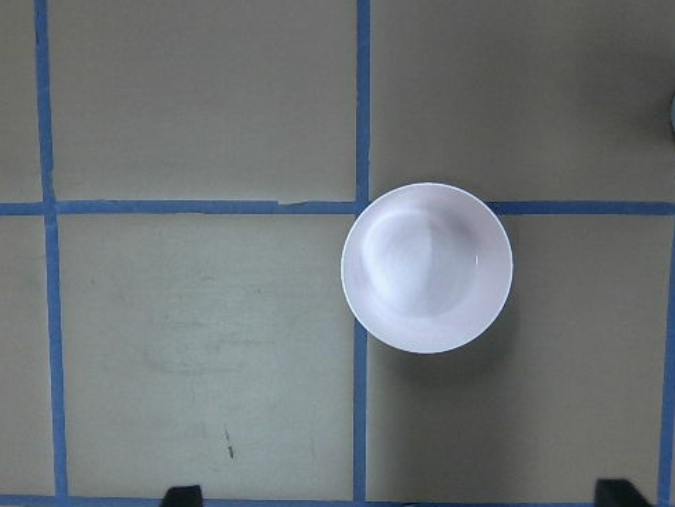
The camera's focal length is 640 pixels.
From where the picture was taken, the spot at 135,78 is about 0.482m away.
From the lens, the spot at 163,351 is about 0.501m away.
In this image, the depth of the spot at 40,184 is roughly 0.492m.
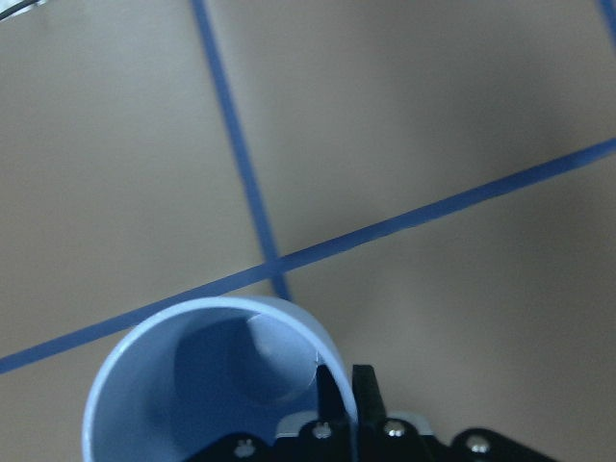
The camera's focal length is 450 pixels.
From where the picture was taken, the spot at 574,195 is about 0.274m away.
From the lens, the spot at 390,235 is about 0.281m away.
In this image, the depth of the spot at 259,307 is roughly 0.174m.
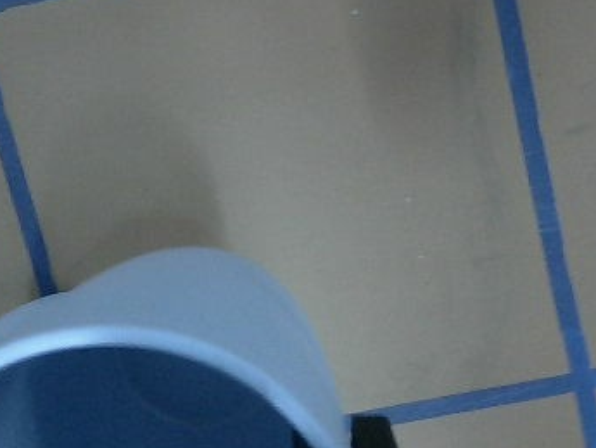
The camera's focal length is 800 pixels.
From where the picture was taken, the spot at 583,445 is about 0.399m away.
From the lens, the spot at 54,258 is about 0.394m away.
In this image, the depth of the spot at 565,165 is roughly 0.367m.
